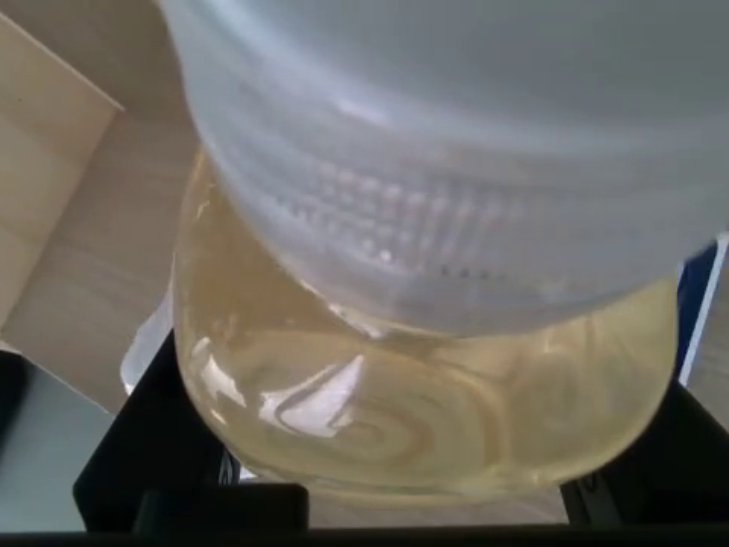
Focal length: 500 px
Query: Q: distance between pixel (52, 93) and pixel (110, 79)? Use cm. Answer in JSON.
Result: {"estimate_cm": 7.1}
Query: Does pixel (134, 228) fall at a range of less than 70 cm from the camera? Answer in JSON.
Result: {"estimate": true}
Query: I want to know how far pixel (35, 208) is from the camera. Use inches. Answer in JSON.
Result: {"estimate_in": 23.3}
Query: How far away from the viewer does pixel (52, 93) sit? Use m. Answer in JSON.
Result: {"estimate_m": 0.575}
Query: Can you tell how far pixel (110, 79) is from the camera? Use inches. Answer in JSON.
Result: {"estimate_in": 24.1}
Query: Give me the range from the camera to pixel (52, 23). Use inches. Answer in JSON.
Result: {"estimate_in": 21.3}
